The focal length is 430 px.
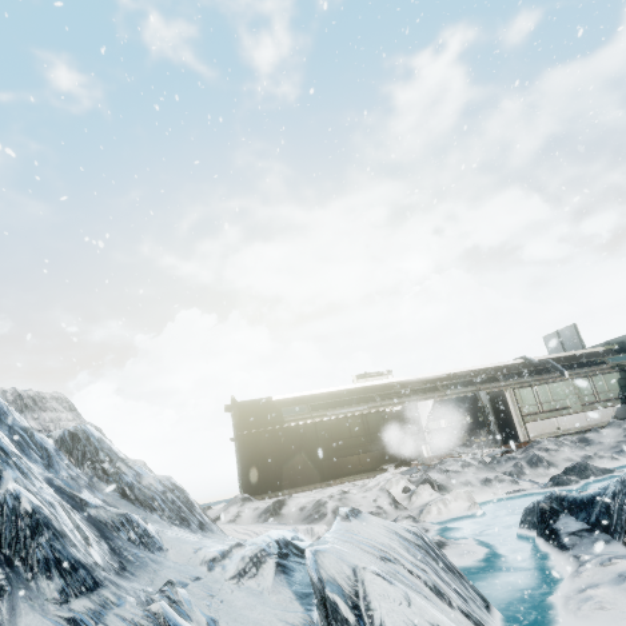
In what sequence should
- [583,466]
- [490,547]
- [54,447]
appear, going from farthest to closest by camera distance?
[583,466]
[490,547]
[54,447]

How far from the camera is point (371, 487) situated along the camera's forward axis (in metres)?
15.6

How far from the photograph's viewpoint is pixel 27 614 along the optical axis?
14.2 ft

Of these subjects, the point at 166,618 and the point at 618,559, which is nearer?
the point at 166,618

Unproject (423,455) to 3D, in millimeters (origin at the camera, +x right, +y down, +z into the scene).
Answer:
(5225, 6815, 20295)

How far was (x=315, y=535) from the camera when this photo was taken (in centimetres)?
1097

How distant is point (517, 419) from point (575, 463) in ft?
23.6

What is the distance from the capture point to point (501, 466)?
17.2 m

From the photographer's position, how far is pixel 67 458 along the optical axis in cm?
893

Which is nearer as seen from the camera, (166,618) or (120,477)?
(166,618)

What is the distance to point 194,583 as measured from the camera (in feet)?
19.3

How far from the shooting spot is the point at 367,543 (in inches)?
226

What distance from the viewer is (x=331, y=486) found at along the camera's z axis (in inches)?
731

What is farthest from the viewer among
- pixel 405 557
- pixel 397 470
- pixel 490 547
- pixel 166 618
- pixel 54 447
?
pixel 397 470

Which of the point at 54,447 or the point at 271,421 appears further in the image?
the point at 271,421

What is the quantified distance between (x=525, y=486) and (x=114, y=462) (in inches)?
520

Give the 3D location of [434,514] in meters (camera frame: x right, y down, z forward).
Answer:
(3.56, 5.96, 12.65)

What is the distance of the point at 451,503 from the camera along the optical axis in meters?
13.2

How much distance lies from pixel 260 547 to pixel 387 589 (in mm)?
2270

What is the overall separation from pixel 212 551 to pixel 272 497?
12306 mm

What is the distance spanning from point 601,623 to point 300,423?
15.5 m

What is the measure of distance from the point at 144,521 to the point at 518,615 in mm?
5861

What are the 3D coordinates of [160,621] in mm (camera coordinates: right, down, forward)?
(-1611, 3283, 4565)
